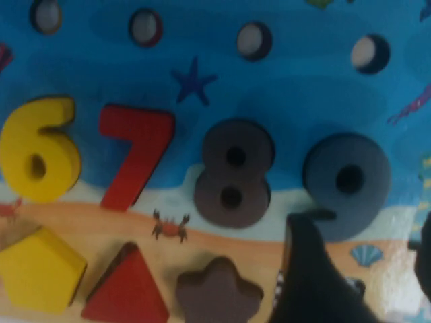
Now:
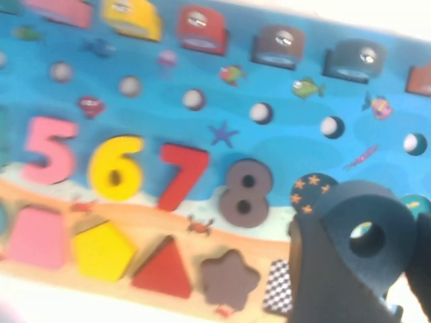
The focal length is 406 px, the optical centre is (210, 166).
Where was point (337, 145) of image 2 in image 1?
[377, 84]
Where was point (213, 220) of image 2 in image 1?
[189, 216]
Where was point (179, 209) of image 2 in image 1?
[138, 204]
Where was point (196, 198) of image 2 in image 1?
[163, 186]
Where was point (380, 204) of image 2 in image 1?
out of view
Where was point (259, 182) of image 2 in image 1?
[252, 157]
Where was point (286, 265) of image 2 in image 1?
hidden
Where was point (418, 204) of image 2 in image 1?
out of view
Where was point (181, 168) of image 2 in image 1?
[132, 143]
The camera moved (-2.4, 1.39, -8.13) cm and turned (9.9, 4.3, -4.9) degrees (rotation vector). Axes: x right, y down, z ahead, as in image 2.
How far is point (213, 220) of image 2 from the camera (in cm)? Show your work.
Match in image 1: (189, 216)
Lens distortion: small
Without the rotation = (189, 216) rotated by (-9.9, -4.3, 4.9) degrees = (149, 287)
Shift in y = 287 - 220 = 67 px
Pixels from centre = 287 - 166 = 121 px
Depth = (focal length * move down - pixels from centre * move ahead) / shift = (406 * 1.39 - 121 * (-8.13)) / 67 = (564.34 - (-983.73)) / 67 = 1548.07 / 67 = 23.1 cm
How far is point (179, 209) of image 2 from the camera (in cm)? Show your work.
Match in image 1: (138, 204)
Lens distortion: small
Without the rotation = (138, 204) rotated by (-9.9, -4.3, 4.9) degrees = (97, 270)
Shift in x = 97 - 179 = -82 px
Pixels from centre = 97 - 210 = -113 px
Depth = (focal length * move right - pixels from centre * move ahead) / shift = (406 * (-2.4) - (-113) * (-8.13)) / (-82) = (-974.4 - 918.69) / (-82) = -1893.09 / (-82) = 23.1 cm
